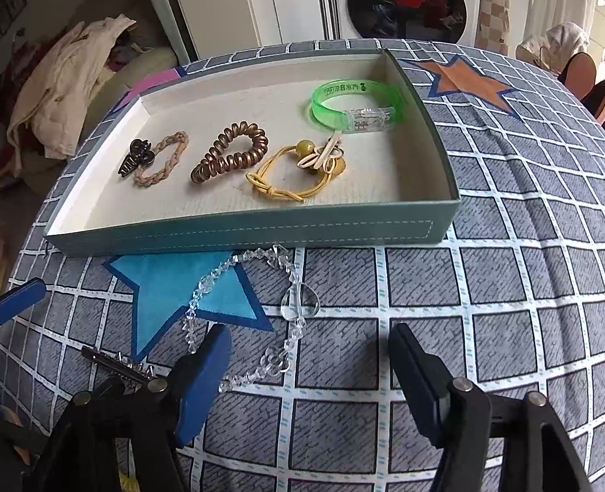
(1) At what distance from the camera does pixel [404, 195] appear?
Solution: about 15.9 centimetres
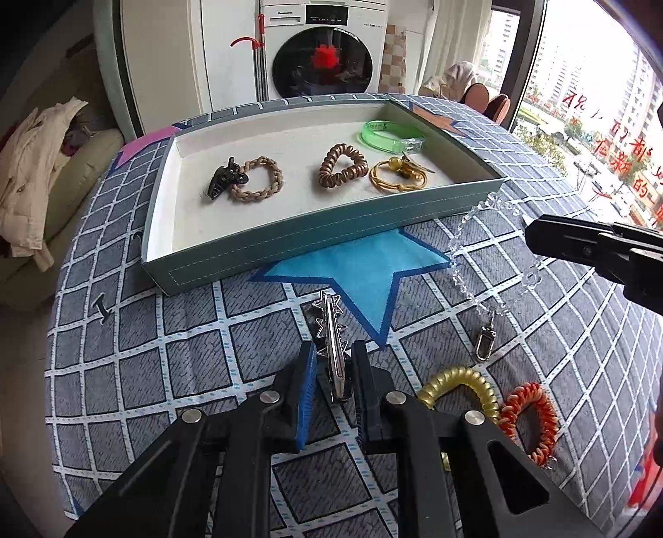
(2) At what distance from the camera does pixel [157, 123] appear?
Solution: about 65.9 centimetres
